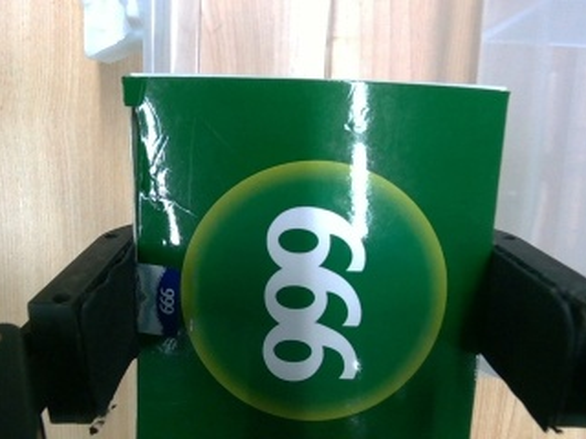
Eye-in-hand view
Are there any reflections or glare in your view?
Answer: Yes, bright glare near the top.
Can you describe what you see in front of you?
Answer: My black gripper fingers are on either side of a green box with a yellow-edged circle and large white digits printed sideways on it. Behind it are a light wooden surface and some clear plastic containers.
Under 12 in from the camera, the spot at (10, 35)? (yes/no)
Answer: yes
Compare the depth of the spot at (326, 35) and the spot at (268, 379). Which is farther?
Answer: spot at (326, 35)
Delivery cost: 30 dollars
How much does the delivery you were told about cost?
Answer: 30 dollars
